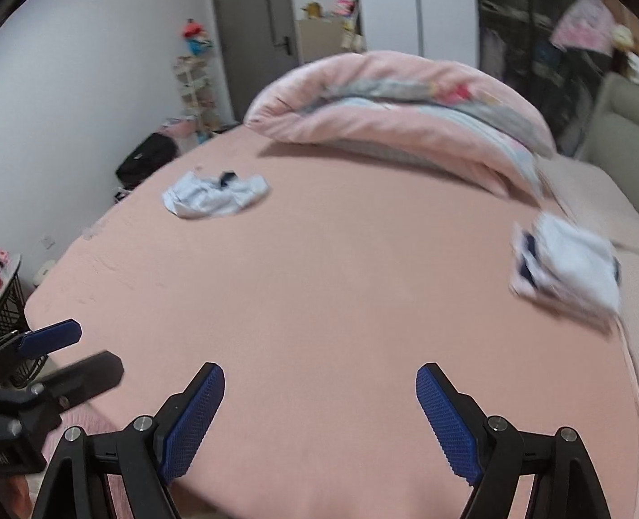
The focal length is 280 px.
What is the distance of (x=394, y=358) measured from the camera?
1.102ft

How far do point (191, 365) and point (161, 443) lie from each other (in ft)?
1.01

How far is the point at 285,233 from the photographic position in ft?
1.78

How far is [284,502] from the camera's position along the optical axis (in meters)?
0.20

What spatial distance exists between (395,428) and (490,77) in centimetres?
87.7

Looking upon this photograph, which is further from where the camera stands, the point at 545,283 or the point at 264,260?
the point at 264,260

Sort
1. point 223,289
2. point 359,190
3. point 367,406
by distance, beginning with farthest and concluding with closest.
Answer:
point 359,190, point 223,289, point 367,406

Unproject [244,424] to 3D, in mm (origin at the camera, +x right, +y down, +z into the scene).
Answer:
(-90, 191, 275)

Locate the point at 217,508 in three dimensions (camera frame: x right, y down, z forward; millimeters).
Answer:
(-115, 267, 195)

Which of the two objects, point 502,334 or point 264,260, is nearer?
point 502,334

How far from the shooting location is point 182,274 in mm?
471

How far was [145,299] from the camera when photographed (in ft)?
1.40

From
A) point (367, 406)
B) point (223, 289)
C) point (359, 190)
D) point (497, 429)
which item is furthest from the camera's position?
point (359, 190)

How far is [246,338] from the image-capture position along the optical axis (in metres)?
0.36

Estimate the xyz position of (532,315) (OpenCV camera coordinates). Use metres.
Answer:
(0.358, 0.084, 0.357)

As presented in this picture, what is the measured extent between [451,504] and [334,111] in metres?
0.87

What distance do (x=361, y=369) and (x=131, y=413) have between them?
32.2 centimetres

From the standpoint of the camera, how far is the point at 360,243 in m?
0.51

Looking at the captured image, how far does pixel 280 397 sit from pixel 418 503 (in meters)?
0.21

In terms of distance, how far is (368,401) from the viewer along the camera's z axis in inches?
11.58

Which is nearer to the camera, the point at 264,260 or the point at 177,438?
the point at 177,438

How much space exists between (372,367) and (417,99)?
697 millimetres

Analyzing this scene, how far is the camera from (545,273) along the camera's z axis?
1.054ft
